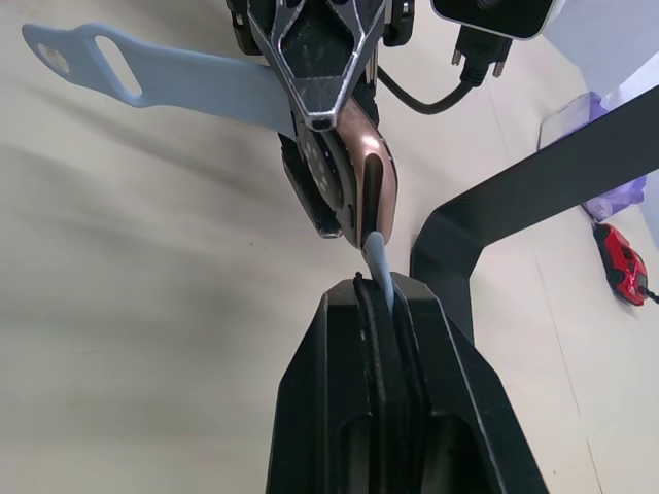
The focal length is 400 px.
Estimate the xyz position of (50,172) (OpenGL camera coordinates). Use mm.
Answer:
(-101, 26, -145)

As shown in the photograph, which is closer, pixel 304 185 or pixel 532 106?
pixel 304 185

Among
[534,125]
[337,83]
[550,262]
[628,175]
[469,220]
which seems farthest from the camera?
[534,125]

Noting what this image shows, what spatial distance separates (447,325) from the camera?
0.07 m

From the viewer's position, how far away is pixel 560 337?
0.33 meters

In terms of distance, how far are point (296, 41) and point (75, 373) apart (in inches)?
4.67

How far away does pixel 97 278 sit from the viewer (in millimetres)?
140

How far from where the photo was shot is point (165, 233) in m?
0.16

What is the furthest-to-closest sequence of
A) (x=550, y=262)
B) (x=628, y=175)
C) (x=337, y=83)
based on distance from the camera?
(x=550, y=262) > (x=628, y=175) > (x=337, y=83)

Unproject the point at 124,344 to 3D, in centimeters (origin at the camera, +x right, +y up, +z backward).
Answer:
(-7.0, -3.4, -13.7)

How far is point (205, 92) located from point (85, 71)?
0.04 meters

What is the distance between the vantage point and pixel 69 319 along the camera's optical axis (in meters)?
0.13

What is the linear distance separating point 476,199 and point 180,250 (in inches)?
6.62

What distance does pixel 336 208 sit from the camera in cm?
10.2

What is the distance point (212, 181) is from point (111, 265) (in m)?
0.06

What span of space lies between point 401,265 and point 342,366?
18.7 centimetres

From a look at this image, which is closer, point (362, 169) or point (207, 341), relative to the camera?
point (362, 169)

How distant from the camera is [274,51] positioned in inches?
3.11

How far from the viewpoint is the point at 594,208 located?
48.1 centimetres

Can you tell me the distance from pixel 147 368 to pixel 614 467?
0.33 m

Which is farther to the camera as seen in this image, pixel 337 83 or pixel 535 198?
pixel 535 198

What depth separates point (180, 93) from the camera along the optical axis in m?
0.12

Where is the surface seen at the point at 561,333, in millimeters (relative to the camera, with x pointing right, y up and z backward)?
(191, -73, -329)
